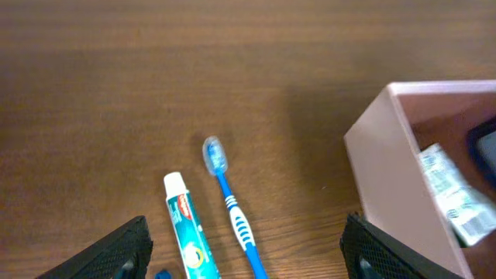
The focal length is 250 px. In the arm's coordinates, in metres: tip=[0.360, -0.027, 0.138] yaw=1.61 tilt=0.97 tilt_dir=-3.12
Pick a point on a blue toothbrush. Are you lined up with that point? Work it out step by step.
Blue toothbrush: at (214, 155)
Spot straight below the gripper: (241, 258)
Offset right in the picture ≈ -0.028 m
Offset up in the picture ≈ 0.090 m
Picture right, in the arm's axes = (cos(yaw), sin(yaw)) = (cos(1.61), sin(1.61)) = (-0.039, 0.999)
Picture up, in the arm's axes = (-sin(yaw), cos(yaw)) = (-0.999, -0.039)
Move = offset right × picture right + offset up × picture up = -0.028 × (-0.039, 0.999) + 0.090 × (-0.999, -0.039) = (-0.089, -0.031) m
New position = tip + move = (0.360, -0.027) + (-0.089, -0.031) = (0.271, -0.058) m
Length of the move = √((-0.089)² + (-0.031)²) = 0.094 m
Lined up (within 0.02 m)? 0.094 ≥ 0.02, so no
